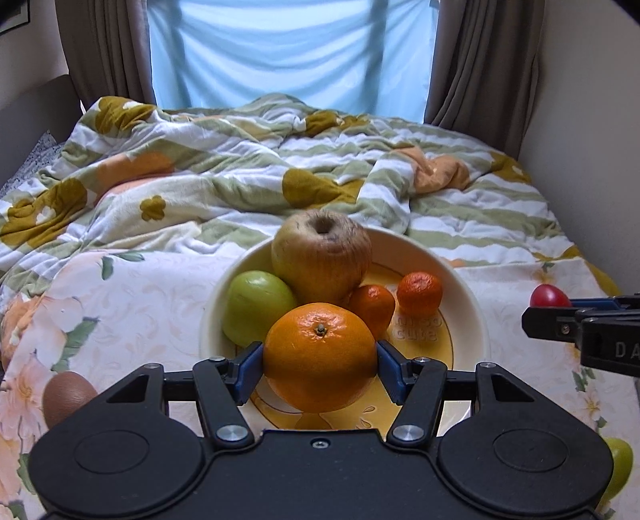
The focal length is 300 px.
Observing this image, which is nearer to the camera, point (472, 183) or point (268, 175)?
point (268, 175)

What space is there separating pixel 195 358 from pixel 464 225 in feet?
2.067

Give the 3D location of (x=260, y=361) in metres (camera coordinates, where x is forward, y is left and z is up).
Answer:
(0.128, 0.027, -0.036)

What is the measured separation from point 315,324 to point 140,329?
173mm

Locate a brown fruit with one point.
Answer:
(67,394)

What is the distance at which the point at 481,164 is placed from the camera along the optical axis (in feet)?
2.547

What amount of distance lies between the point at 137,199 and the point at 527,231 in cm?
93.2

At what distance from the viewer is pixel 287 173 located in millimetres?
612

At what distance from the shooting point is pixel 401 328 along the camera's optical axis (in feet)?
0.723

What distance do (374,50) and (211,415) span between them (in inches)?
55.40

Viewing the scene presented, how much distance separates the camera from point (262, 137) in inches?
32.06

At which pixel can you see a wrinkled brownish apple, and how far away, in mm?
(320, 256), 189 mm

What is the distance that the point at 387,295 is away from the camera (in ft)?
0.660

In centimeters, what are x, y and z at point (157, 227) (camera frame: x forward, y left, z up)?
(56.7, 34.9, 11.3)

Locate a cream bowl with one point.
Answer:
(467, 296)

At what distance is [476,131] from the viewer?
1.065 meters

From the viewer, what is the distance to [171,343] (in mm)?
210

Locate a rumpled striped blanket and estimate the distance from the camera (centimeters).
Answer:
(280,160), 65.4 centimeters

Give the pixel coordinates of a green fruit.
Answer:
(620,464)

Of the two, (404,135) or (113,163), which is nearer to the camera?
(113,163)

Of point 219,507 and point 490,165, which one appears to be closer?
point 219,507

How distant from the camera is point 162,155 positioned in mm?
663
